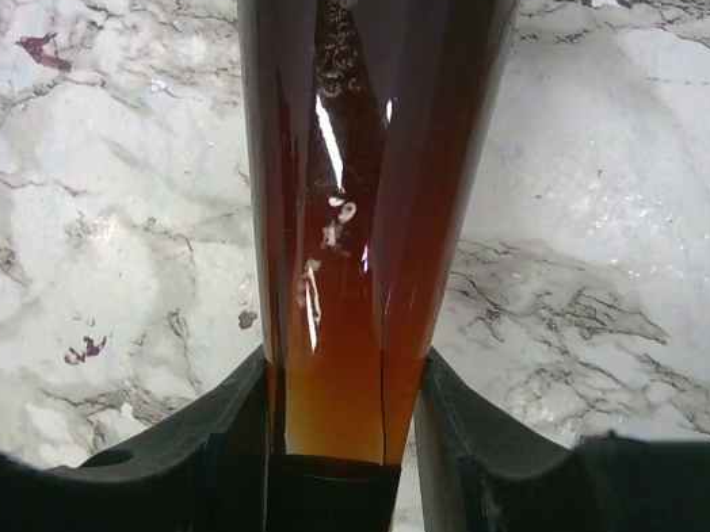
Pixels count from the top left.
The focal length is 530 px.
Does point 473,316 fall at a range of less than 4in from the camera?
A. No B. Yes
A

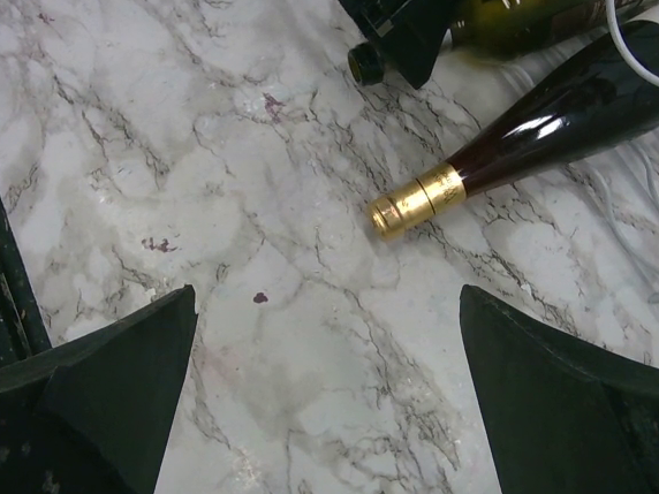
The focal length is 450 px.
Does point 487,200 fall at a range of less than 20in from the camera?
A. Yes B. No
A

